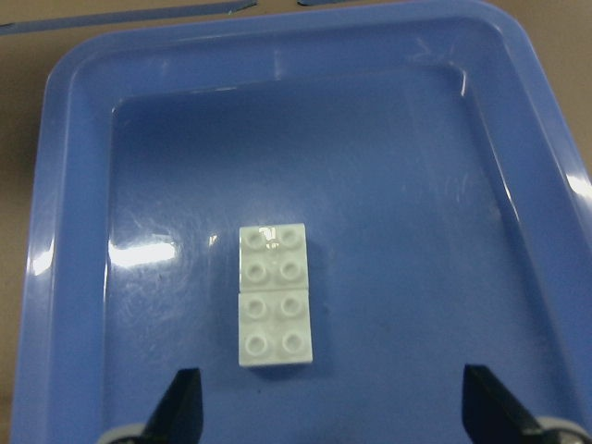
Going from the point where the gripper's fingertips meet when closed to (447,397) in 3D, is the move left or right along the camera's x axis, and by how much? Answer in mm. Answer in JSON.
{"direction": "right", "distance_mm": 56}

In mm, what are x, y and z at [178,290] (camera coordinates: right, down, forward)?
(-59, 34, 214)

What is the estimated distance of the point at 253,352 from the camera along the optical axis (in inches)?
7.30

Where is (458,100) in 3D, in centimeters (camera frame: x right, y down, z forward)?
(9.6, -7.3, 25.5)

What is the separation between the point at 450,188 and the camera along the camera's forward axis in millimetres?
234

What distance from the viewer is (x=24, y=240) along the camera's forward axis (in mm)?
225

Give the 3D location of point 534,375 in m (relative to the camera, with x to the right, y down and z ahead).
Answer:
(0.110, 0.070, 0.199)

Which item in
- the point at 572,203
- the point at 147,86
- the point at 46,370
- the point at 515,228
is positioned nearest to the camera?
the point at 46,370

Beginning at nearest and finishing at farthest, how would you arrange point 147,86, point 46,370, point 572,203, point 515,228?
point 46,370 → point 572,203 → point 515,228 → point 147,86

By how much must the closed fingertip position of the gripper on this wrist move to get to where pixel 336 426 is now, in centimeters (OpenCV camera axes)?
(0.5, 3.3, 3.1)

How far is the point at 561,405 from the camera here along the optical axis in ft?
0.636

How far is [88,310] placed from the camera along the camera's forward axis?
0.206 metres

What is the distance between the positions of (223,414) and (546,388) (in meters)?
0.148

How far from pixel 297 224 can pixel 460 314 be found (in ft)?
0.303

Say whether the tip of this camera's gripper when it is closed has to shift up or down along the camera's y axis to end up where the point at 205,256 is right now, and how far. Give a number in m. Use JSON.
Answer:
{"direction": "up", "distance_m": 0.041}

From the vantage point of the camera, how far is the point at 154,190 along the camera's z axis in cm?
23.4

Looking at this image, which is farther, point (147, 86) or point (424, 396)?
point (147, 86)

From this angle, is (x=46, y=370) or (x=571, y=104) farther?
(x=571, y=104)

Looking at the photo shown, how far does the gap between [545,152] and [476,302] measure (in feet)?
0.264

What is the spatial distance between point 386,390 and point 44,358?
0.148 m

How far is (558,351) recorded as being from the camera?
0.202m

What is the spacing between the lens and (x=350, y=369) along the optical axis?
0.200 metres

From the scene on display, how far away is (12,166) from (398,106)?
22.3 centimetres

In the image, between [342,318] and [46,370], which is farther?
[342,318]

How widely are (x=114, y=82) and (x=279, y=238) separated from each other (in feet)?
0.456

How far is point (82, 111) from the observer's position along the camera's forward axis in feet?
0.773

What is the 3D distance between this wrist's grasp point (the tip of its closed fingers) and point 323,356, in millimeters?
43
